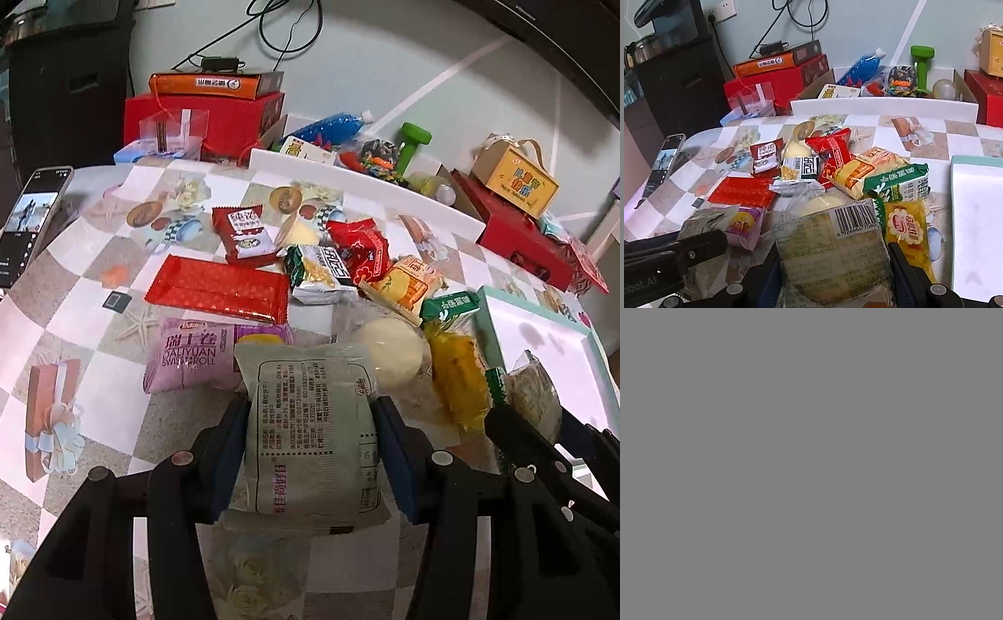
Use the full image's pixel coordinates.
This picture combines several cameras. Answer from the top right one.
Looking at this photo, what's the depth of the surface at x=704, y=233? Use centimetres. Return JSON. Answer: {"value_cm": 13.9}
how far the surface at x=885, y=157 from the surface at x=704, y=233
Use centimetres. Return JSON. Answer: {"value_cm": 21.2}
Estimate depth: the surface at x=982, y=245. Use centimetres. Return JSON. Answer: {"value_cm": 16.7}
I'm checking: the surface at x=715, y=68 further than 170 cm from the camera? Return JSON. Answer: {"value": false}
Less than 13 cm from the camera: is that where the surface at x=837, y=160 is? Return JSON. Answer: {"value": false}
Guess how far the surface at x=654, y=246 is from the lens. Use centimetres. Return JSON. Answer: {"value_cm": 14.1}
